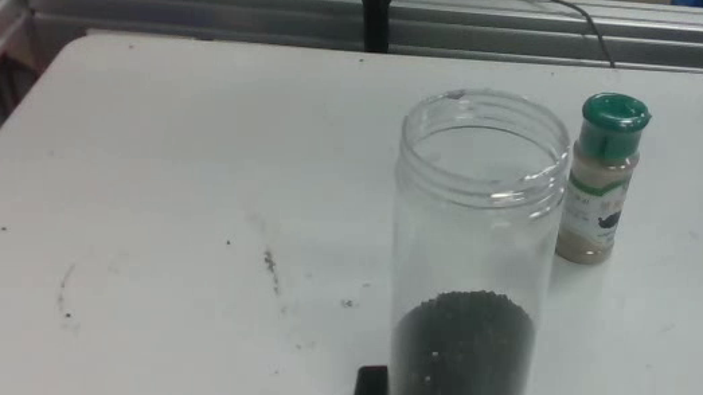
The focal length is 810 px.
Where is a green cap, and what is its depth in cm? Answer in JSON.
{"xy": [616, 117], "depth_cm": 45.1}
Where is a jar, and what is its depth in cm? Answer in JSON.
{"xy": [485, 156], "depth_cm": 31.9}
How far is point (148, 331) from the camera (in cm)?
44.7
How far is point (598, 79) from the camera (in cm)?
68.8
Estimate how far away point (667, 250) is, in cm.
52.3
